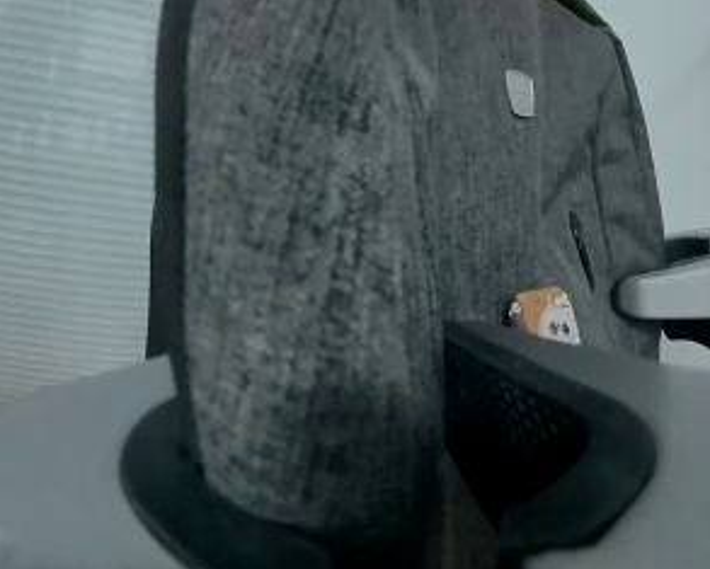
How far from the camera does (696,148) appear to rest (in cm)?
38.6

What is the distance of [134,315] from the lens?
0.703m

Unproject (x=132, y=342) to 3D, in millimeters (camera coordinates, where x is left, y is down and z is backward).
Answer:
(449, 141, -728)

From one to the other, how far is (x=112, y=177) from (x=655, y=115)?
3.014ft

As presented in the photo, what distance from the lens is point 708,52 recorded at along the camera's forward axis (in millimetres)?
323

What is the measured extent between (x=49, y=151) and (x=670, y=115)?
1020 mm

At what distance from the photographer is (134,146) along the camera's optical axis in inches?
21.77

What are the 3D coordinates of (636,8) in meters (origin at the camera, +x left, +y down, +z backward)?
(-0.488, -0.429, -0.393)

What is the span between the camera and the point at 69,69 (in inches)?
17.57

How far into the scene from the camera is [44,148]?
19.50 inches

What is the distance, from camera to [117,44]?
1.496 ft

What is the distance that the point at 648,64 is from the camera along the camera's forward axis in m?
0.411

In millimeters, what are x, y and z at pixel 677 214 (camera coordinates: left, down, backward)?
(-484, -68, -436)

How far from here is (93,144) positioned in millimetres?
524
